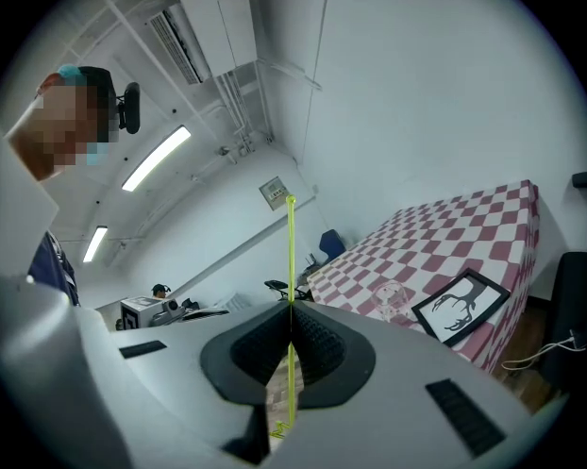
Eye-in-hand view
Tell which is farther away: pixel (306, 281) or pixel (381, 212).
Pixel (306, 281) is farther.
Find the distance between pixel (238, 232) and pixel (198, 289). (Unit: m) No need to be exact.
About 1.7m.
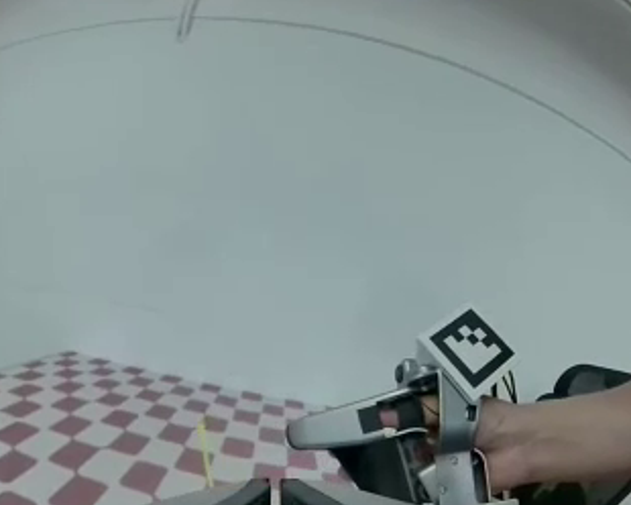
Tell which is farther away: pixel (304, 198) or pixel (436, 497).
Pixel (304, 198) is farther.
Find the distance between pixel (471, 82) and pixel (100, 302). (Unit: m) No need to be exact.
About 1.6m.
